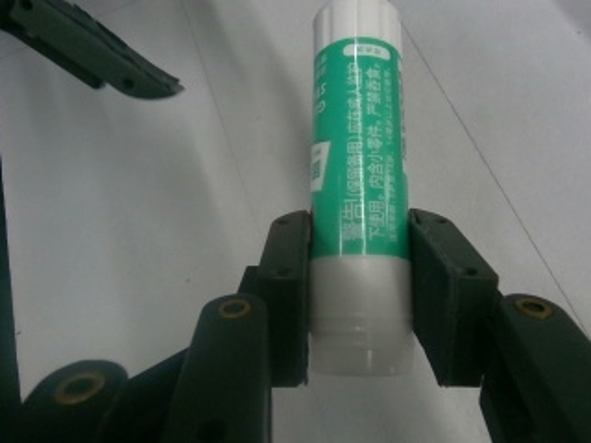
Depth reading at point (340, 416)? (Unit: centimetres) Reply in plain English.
The distance from the camera to point (340, 416) is 13.2 centimeters.
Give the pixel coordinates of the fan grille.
I don't see a fan grille.
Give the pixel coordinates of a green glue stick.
(357, 167)
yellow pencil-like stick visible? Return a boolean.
false
